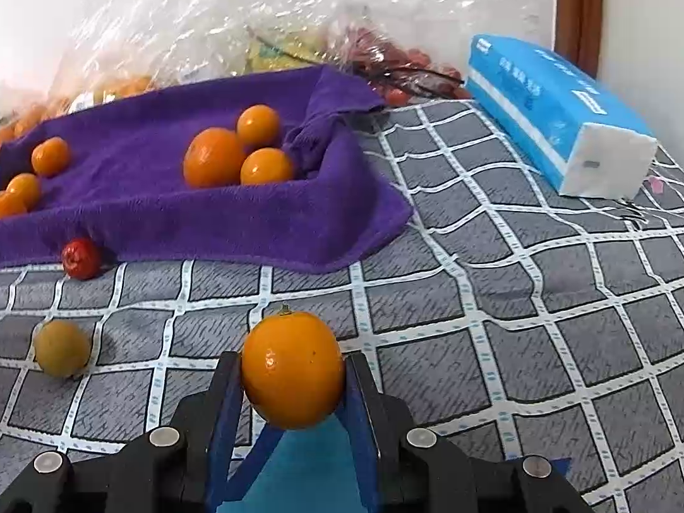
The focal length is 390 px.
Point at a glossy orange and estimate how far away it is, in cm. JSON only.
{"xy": [290, 358], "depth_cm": 10.2}
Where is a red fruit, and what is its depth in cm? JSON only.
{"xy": [80, 258], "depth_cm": 19.6}
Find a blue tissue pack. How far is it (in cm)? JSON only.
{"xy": [592, 147], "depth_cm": 17.0}
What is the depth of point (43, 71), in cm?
45.2
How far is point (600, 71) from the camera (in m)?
0.361
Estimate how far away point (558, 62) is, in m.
0.215
